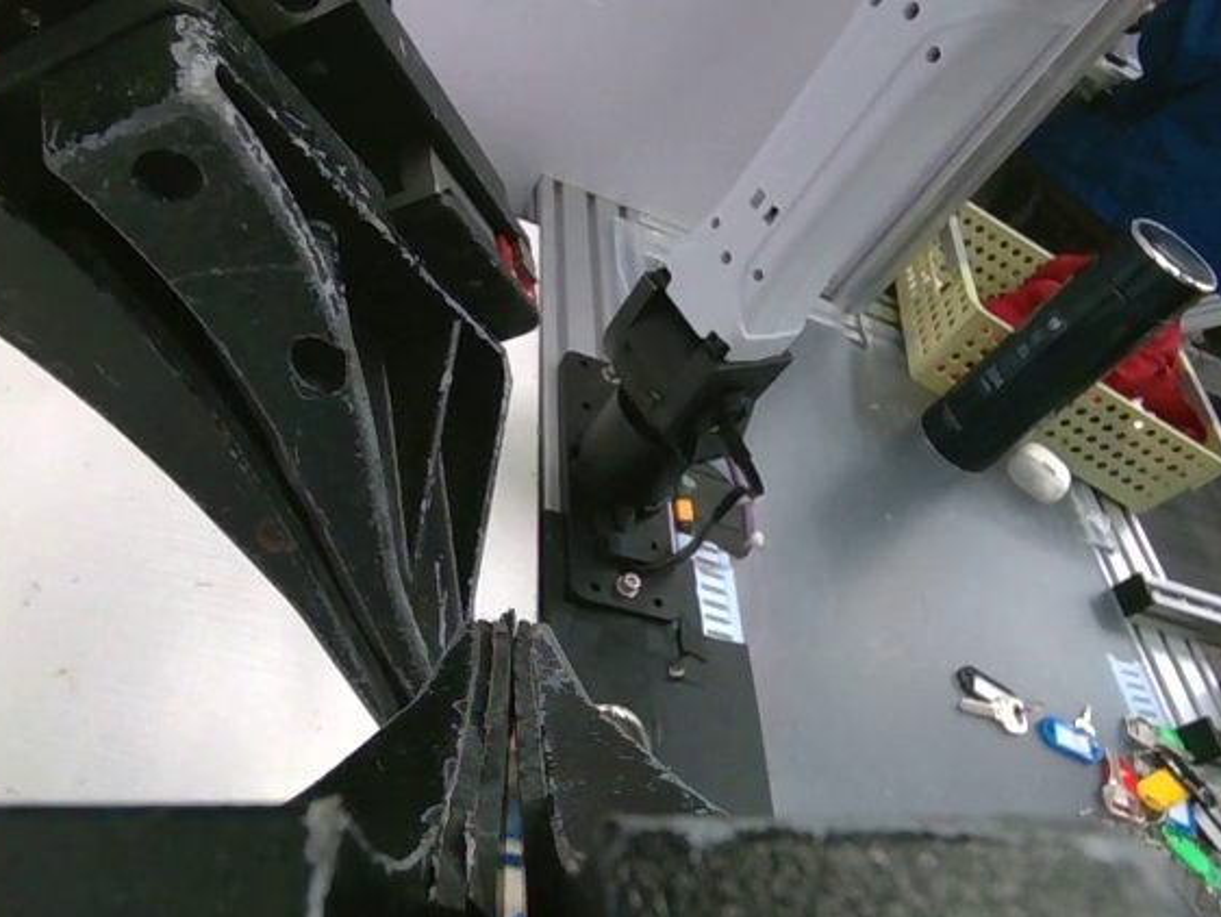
Would the yellow basket at pixel (1141,461) have to shift to the right or to the left to be centred horizontally in the shot?
(A) right
(B) left
=> B
Which vertical direction in the image is the black cylinder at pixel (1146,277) from the yellow basket at pixel (1141,461)? Pick up or down.
(A) up
(B) down
=> A
Keeping the camera still, which direction would the black cylinder have to move to be centred left-to-right in the image? Pick left or right.
(A) right
(B) left
=> B
In the robot's view, is the black cylinder narrower than 3.1 cm?
(A) Yes
(B) No
=> B
